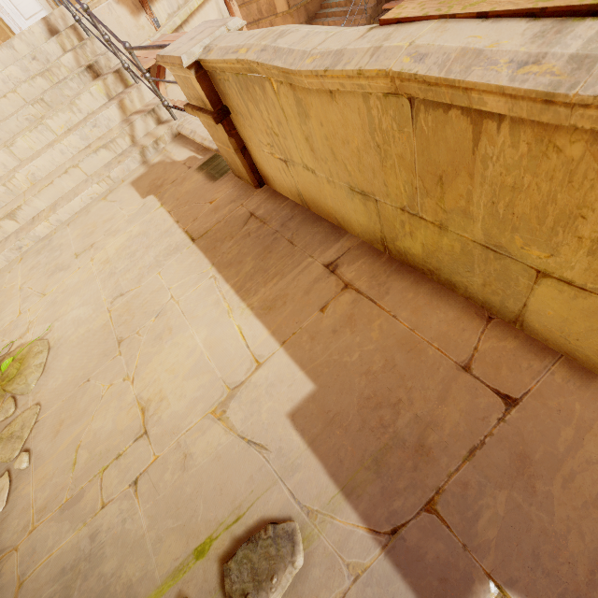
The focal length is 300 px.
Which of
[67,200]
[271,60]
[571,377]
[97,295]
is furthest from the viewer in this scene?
[67,200]

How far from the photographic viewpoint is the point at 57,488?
1.90 m

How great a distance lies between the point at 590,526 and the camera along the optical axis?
1039mm

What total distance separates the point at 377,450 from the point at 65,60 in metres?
7.47

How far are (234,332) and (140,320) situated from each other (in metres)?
0.98

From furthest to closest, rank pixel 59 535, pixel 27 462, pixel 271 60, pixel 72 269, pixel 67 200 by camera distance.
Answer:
pixel 67 200 → pixel 72 269 → pixel 27 462 → pixel 59 535 → pixel 271 60

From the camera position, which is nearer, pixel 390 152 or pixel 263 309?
pixel 390 152

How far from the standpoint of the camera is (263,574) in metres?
1.26

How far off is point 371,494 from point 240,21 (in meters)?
3.02

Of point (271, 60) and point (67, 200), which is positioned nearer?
point (271, 60)

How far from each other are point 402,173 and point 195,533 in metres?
1.97

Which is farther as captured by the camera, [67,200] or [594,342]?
[67,200]

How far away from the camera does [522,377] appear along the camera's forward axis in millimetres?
1345

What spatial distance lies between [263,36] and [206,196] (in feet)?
6.09

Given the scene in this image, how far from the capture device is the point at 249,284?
7.48 feet

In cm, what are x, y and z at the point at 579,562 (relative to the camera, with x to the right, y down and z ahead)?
(94, 89, 100)

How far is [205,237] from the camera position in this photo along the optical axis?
2.84 meters

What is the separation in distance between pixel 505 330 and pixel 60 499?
274cm

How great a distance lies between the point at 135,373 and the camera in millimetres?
2197

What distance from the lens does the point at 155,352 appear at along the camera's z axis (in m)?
2.24

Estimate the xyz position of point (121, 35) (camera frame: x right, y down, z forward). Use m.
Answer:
(-3.66, -5.43, 6.18)

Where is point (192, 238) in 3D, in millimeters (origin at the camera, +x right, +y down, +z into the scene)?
(-1040, -586, 2906)

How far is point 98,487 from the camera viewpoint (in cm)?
180
